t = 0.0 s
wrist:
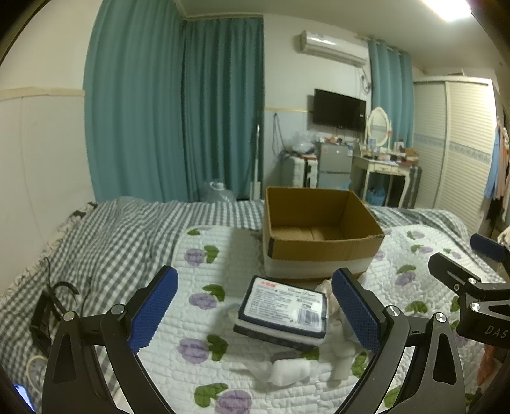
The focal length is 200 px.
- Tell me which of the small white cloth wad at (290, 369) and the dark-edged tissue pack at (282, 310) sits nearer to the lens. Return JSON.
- {"answer": "small white cloth wad"}
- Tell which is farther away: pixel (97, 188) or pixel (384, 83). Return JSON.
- {"answer": "pixel (384, 83)"}
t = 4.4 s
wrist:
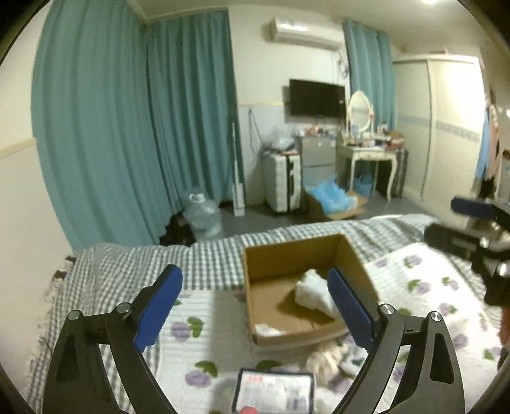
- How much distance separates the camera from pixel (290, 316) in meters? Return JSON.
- {"answer_m": 0.36}
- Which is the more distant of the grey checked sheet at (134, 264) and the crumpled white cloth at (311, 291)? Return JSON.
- {"answer": "grey checked sheet"}
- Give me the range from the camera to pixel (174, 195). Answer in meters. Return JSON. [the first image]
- {"answer_m": 1.83}
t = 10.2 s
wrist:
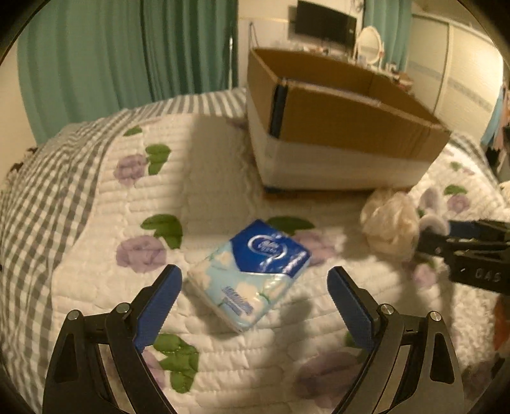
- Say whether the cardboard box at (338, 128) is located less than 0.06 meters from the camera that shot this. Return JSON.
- {"answer": false}
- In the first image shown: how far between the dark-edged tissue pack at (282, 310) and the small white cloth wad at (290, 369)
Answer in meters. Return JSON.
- {"answer_m": 0.08}
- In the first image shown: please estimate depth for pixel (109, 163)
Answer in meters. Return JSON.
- {"answer_m": 0.79}
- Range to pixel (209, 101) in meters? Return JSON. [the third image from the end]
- {"answer_m": 1.91}
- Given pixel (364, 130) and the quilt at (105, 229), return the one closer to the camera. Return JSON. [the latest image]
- {"answer": "pixel (364, 130)"}
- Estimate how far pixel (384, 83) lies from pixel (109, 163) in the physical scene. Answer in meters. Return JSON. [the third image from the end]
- {"answer_m": 3.02}
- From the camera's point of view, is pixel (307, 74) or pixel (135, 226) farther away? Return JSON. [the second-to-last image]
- {"answer": "pixel (307, 74)"}
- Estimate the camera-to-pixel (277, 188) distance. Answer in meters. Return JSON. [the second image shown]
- {"answer_m": 1.86}
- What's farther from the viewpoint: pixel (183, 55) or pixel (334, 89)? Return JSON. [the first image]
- {"answer": "pixel (334, 89)"}
